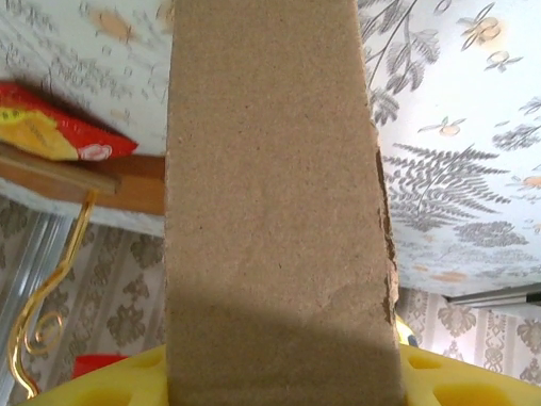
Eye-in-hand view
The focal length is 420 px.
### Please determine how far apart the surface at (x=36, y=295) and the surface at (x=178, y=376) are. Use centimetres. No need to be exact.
Around 32cm.

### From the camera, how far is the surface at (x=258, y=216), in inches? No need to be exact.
Around 3in.

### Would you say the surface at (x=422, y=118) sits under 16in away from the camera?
Yes.

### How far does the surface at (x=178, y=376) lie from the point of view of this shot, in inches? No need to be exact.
Around 3in.

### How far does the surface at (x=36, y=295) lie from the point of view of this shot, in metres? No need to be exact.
Around 0.34m.

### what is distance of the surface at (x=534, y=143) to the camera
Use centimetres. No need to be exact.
Around 18cm.

